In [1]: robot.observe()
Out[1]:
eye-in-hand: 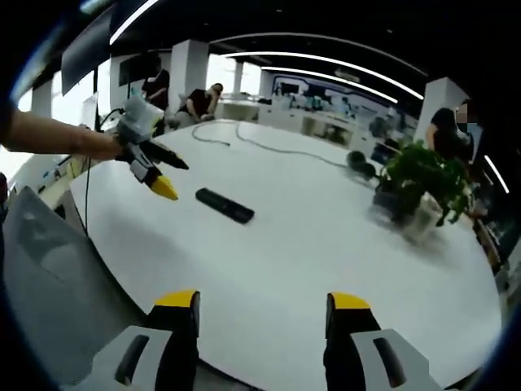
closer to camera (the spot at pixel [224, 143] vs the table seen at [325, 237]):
The table seen at [325, 237]
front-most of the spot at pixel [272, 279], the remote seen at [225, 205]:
The spot at pixel [272, 279]
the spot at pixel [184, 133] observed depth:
0.814 m
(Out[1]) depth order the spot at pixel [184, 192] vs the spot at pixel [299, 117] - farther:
The spot at pixel [299, 117]
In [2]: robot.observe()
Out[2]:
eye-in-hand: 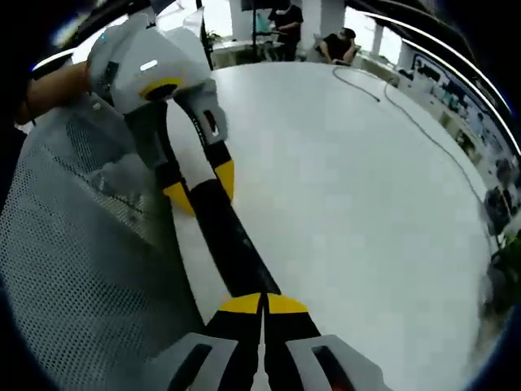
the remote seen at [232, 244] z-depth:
0.160 m
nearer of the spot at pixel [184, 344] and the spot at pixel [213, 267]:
The spot at pixel [184, 344]
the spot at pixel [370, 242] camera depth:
0.169 m
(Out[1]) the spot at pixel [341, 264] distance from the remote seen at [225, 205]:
0.263 m
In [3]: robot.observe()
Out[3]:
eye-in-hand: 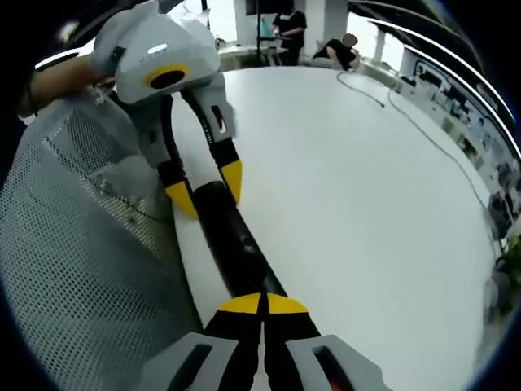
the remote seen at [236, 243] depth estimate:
0.147 m
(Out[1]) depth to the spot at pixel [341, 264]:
0.285 m
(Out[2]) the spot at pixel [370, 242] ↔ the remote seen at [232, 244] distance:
0.155 m
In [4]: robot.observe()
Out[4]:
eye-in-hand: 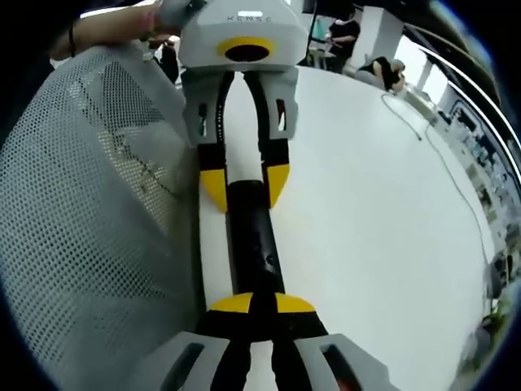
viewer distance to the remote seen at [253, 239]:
0.144 m
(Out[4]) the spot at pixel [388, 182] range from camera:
0.218 m
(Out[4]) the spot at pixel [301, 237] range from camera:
0.165 m
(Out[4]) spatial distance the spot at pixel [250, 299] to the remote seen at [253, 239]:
0.059 m
